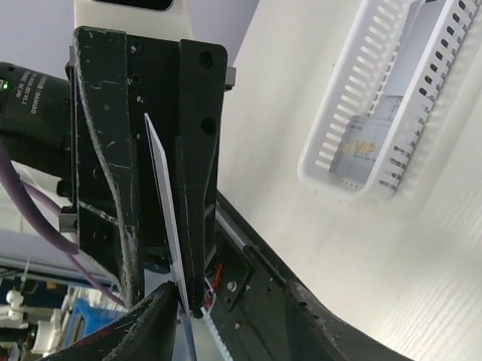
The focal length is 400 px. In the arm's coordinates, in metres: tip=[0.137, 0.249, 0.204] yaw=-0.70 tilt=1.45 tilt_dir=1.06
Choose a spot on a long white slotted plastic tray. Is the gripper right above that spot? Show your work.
Long white slotted plastic tray: pixel (367, 57)
Where the gripper would land: (231, 290)
Gap right in the image ~ -0.025 m (measured in the arm's xy plane; from this camera angle, the point appears right of the landing spot)
Gap up in the image ~ 0.275 m
Image right, in the arm's axes = (cos(yaw), sin(yaw)) = (cos(-0.70), sin(-0.70)) = (0.765, -0.644)
Image up, in the arm's axes = (-sin(yaw), cos(yaw)) = (0.644, 0.765)
Move = gap right * image right + gap up * image up = -0.025 * (0.765, -0.644) + 0.275 * (0.644, 0.765) = (0.158, 0.226) m
New position = tip + move = (0.137, 0.249) + (0.158, 0.226) = (0.295, 0.475) m
Distance to move = sqrt(0.158**2 + 0.226**2) = 0.276 m
Lined up (within 0.02 m)? 0.276 >= 0.02, so no
